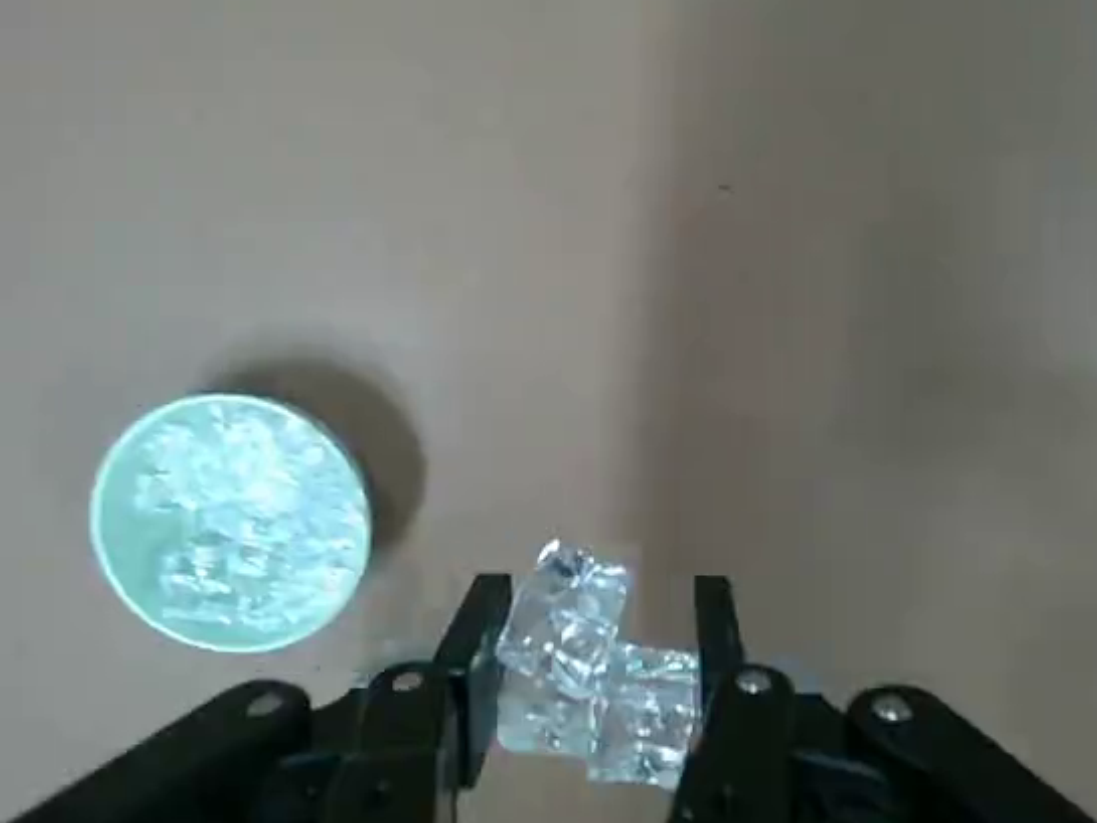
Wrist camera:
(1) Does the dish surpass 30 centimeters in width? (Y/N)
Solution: N
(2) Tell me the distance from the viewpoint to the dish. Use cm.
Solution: That's 40.7 centimeters.
